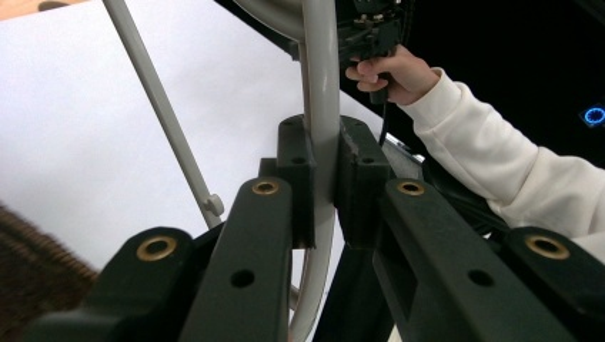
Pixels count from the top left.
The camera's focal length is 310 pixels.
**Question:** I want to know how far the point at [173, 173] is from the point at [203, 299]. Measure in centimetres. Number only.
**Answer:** 33.1

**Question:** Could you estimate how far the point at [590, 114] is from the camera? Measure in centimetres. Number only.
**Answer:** 109.8

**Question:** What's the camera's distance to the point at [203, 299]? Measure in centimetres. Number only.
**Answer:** 4.9

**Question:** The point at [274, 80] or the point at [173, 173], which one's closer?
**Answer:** point at [173, 173]

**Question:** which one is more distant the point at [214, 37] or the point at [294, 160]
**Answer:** point at [214, 37]

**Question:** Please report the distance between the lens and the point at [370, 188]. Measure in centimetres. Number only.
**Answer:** 8.5

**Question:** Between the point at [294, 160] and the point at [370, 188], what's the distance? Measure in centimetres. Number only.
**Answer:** 2.3

